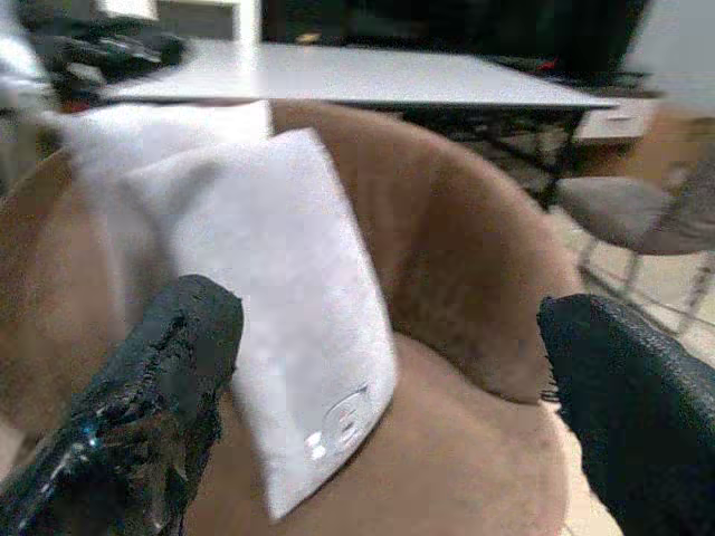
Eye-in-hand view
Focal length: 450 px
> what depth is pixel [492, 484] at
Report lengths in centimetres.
Estimated at 58 cm.
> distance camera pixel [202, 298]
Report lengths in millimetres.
That's 89 mm.
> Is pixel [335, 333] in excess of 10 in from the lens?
Yes.
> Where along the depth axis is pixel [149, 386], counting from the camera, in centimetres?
I'd estimate 6 cm.
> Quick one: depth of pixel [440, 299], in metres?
Roughly 0.77 m from the viewpoint.
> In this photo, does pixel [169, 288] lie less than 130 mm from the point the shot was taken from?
Yes.
